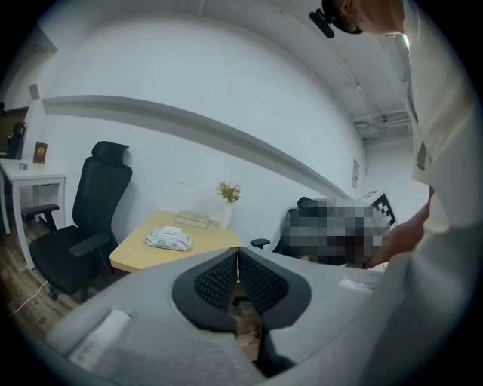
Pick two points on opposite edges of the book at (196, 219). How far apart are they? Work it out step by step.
Actual size ≈ 22.3 cm
Opposite edges: (176, 215), (208, 222)
Apparent size = √((208 − 176)² + (222 − 215)²) = 33 px
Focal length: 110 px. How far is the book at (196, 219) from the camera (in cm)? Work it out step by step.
Distance from the camera = focal length × actual size / apparent size = 110 × 22.3 / 33 = 74.3 cm
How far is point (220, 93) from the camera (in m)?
0.71
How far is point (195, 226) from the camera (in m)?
0.73
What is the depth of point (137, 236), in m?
0.40
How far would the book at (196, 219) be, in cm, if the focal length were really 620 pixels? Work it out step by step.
Distance from the camera = focal length × actual size / apparent size = 620 × 22.3 / 33 = 419.0 cm
